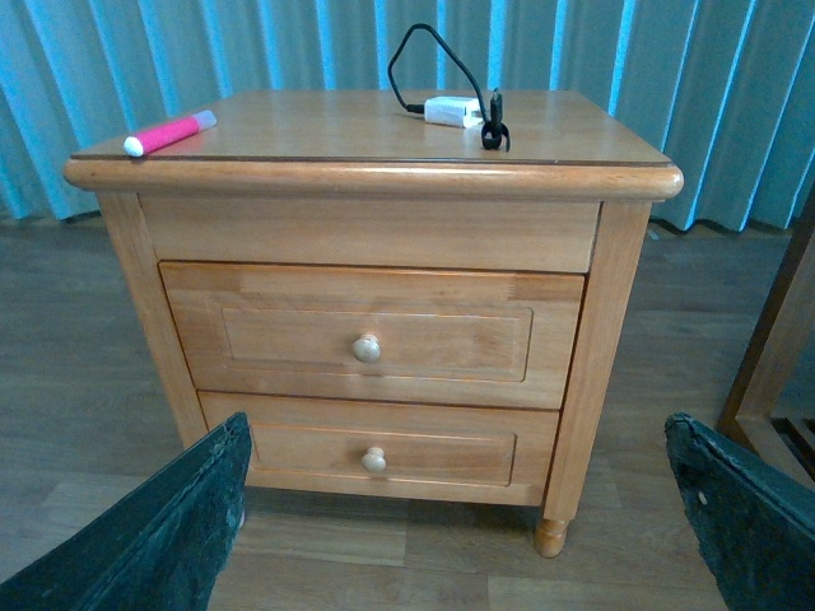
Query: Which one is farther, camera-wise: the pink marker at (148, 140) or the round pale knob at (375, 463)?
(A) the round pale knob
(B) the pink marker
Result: A
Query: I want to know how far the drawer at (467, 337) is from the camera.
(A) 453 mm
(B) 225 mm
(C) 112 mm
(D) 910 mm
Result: A
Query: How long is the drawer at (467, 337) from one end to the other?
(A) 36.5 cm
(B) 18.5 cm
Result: A
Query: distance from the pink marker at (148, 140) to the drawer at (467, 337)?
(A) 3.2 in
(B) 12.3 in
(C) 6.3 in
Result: B
